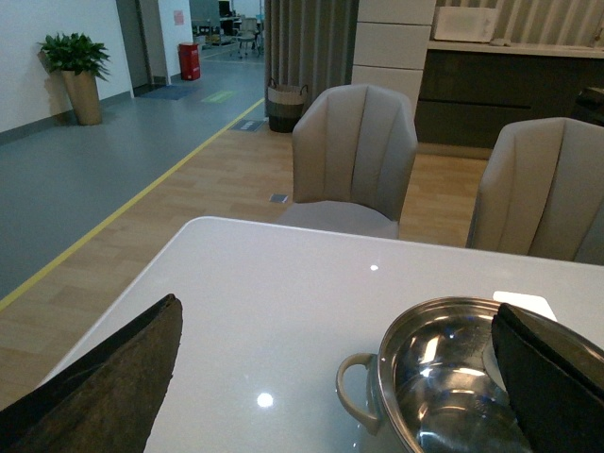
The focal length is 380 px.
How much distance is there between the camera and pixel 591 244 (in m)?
1.104

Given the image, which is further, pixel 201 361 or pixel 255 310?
pixel 255 310

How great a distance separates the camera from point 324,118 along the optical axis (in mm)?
1484

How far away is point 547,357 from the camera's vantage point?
0.261 ft

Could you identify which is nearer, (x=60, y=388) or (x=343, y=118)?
(x=60, y=388)

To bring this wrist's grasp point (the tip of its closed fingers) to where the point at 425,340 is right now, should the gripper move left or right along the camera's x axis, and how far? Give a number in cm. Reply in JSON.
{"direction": "right", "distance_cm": 12.4}

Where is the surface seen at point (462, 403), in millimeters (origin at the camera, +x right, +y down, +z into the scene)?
(178, 189, 412)

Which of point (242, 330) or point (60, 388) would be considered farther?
point (242, 330)

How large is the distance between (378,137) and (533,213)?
23.78 inches

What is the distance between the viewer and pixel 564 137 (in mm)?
1084

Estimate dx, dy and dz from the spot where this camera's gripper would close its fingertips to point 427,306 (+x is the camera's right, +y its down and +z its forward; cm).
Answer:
(12.9, 6.0, 31.2)

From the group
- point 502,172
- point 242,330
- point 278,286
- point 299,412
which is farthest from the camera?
point 502,172

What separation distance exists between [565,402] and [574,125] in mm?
1271

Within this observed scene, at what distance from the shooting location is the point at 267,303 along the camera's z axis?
2.075 ft

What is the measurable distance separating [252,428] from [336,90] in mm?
1315

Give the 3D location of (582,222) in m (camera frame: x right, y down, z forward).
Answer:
(0.833, -0.030, 1.105)

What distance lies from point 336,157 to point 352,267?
0.913 m

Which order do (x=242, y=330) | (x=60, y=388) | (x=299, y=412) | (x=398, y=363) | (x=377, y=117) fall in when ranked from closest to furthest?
(x=60, y=388) → (x=398, y=363) → (x=299, y=412) → (x=242, y=330) → (x=377, y=117)

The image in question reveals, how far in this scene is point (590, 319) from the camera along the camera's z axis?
623 mm

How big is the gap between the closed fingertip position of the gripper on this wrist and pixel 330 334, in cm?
49.5

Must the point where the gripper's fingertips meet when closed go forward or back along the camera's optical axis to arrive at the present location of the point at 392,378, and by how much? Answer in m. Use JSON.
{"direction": "forward", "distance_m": 0.242}

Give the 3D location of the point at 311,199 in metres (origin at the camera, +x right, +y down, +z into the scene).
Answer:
(0.045, -0.140, 1.621)

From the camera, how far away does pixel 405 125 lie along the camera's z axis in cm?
136.4

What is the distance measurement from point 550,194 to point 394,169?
1.692 feet

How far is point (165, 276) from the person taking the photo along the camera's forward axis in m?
0.684

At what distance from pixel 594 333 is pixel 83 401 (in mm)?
744

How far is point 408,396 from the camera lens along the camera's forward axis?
394mm
